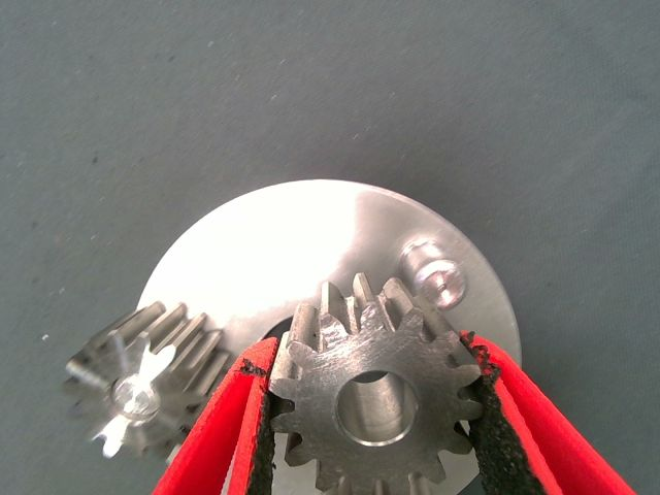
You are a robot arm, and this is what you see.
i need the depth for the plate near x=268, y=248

12.6 cm.

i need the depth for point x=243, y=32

11.9 cm.

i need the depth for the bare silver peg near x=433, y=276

12.5 cm.

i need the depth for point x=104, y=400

11.1 cm.

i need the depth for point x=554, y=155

12.7 cm.

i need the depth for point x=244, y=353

8.5 cm.

